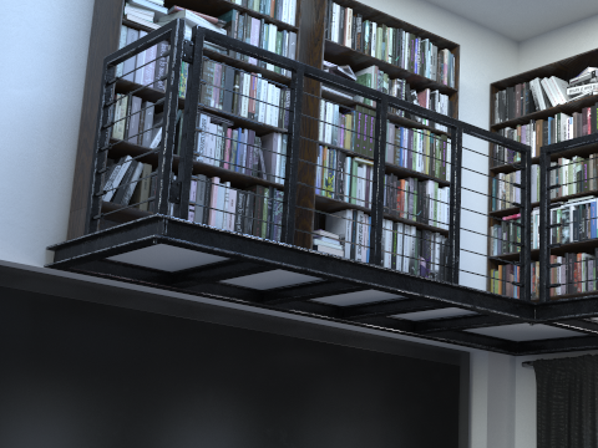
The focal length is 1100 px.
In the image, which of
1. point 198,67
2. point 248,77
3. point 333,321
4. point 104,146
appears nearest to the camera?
point 198,67

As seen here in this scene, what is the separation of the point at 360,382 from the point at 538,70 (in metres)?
2.24

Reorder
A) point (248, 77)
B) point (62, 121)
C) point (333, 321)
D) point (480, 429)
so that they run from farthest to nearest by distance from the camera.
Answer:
point (480, 429) → point (333, 321) → point (248, 77) → point (62, 121)

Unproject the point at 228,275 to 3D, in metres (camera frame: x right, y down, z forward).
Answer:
(-0.31, 0.23, 4.93)

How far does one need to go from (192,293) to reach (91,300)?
48 cm

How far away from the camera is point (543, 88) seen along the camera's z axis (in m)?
6.73

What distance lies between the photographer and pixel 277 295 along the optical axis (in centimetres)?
552

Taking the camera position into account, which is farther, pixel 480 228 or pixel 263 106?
pixel 480 228

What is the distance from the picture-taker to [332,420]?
5.99m

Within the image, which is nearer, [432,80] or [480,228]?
[432,80]

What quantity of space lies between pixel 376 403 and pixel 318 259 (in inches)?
68.1

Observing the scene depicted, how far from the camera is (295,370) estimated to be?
5.89 m

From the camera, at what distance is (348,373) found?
241 inches

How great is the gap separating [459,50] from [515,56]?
942mm

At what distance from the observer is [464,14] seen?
22.9 ft

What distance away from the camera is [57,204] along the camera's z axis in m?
5.04

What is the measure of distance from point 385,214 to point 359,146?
393 mm

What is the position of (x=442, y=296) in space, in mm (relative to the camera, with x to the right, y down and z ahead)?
(677, 342, 5191)

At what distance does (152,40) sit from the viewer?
4615mm

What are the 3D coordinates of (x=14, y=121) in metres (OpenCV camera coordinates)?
(-1.28, -0.46, 4.97)

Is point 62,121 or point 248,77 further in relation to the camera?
point 248,77

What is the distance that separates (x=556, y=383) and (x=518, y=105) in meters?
1.73

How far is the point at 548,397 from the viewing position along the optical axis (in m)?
6.45
